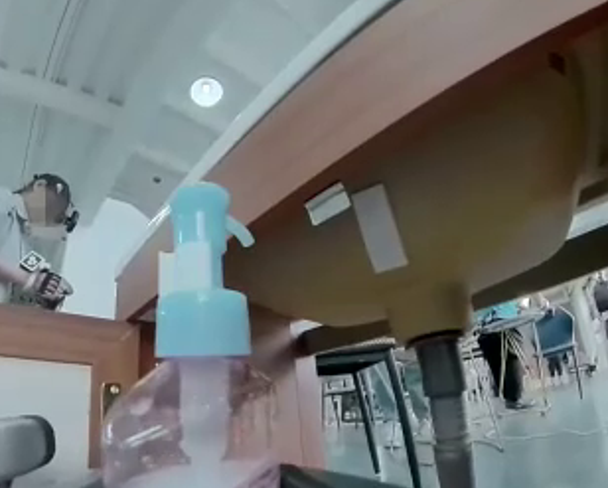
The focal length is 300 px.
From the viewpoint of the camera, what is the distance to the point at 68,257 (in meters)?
2.500

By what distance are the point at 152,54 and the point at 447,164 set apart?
6.965ft

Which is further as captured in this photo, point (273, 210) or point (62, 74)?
point (62, 74)

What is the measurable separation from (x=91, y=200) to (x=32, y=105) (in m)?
1.041

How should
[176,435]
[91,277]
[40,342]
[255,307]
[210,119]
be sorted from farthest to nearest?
[210,119] → [91,277] → [255,307] → [40,342] → [176,435]

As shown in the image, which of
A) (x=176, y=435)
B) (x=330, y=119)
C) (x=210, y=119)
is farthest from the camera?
(x=210, y=119)

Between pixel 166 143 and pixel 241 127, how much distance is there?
6.624 m

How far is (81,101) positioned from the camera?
177.3 cm

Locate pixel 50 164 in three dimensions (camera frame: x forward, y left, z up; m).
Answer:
(2.176, 2.248, 0.900)

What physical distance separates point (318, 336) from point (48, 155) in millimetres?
2928

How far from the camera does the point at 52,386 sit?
18.7cm

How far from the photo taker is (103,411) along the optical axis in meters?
0.208

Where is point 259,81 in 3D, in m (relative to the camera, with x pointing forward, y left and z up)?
(5.182, 0.633, 2.854)

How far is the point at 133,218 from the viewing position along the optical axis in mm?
3997

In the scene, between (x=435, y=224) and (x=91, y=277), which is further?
(x=91, y=277)

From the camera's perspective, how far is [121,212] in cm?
381.7

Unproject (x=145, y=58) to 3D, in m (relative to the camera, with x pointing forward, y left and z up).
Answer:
(1.787, 0.966, 1.338)

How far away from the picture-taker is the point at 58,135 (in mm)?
1990

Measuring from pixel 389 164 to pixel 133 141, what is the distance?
2447mm

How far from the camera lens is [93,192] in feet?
7.772

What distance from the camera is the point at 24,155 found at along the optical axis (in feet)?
6.447

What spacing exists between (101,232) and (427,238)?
392.6 centimetres

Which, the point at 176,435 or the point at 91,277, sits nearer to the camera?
the point at 176,435
